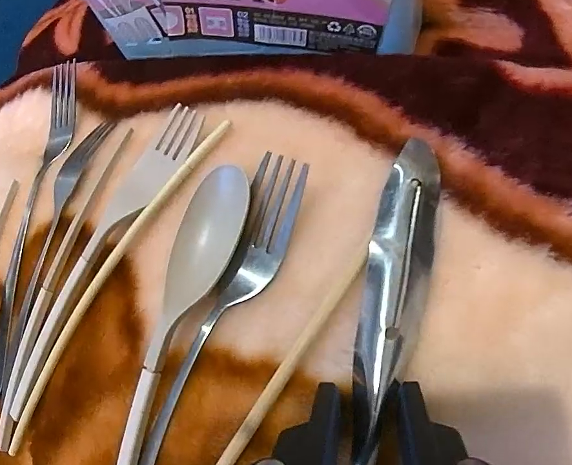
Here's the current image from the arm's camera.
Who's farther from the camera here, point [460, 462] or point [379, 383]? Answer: point [379, 383]
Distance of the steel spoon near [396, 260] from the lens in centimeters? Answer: 11.6
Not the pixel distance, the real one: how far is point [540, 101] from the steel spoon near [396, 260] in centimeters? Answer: 10.0
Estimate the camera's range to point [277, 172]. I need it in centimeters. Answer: 14.4
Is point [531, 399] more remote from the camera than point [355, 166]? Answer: No.
